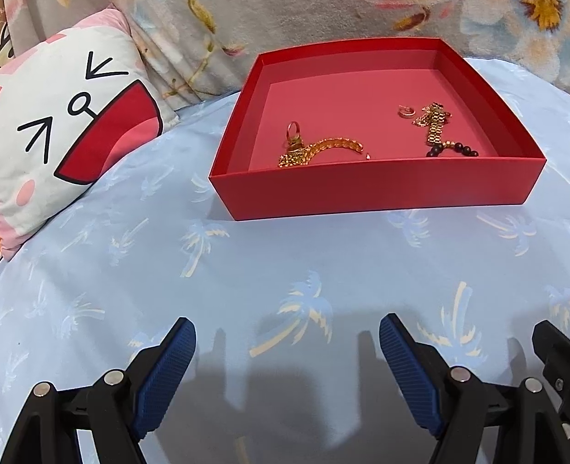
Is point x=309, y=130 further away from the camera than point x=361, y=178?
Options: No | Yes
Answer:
Yes
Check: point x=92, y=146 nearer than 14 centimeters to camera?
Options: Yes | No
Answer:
No
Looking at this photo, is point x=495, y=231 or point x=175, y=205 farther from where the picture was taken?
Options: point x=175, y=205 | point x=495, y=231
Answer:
point x=175, y=205
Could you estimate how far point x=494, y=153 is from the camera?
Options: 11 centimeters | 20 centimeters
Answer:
20 centimeters
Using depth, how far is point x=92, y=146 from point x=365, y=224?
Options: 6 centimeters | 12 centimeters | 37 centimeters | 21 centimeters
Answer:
37 centimeters
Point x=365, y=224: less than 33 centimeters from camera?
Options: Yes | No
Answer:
Yes
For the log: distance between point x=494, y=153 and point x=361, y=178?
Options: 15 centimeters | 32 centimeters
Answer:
15 centimeters
